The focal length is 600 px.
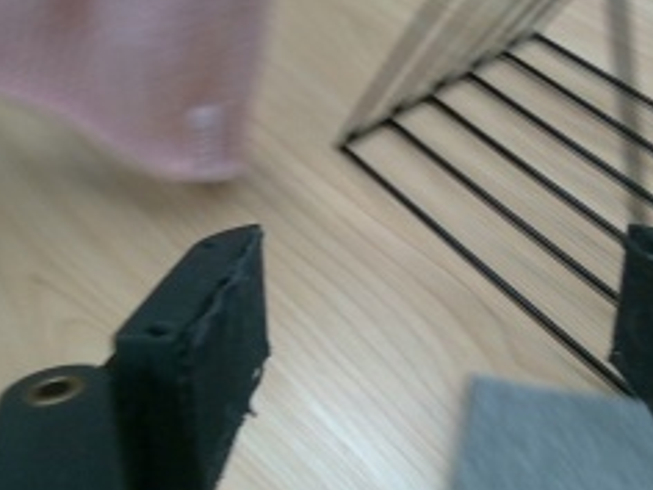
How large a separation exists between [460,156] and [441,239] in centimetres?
5.6

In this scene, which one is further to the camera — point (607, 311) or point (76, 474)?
point (607, 311)

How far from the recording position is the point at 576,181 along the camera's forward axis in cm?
29.4

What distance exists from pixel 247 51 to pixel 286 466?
161 millimetres

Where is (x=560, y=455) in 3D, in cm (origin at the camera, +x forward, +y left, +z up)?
(21.2, -8.5, -7.6)

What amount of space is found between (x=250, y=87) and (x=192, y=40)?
0.03 metres

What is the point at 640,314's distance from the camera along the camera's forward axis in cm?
8.7

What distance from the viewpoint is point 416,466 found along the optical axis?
21.9 centimetres

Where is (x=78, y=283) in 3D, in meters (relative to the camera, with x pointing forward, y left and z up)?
(0.276, 0.107, -0.017)

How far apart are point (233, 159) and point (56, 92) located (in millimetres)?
79

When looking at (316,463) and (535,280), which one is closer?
(316,463)

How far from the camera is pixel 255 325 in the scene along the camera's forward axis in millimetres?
97

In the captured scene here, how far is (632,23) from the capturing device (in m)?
0.37

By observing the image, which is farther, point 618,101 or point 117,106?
point 618,101

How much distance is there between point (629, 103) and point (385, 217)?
164mm

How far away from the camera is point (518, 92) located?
334 millimetres

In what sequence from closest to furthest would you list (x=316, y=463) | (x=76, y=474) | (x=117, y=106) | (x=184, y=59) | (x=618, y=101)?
(x=76, y=474) < (x=316, y=463) < (x=184, y=59) < (x=117, y=106) < (x=618, y=101)

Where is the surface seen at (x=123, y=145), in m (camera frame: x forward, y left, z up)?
(0.282, 0.091, 0.045)

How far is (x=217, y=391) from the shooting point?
0.08m

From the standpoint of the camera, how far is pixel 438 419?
22.9 centimetres

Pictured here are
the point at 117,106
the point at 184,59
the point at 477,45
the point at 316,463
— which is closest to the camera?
the point at 316,463

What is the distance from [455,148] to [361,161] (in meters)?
0.05

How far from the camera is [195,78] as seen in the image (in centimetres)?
25.2
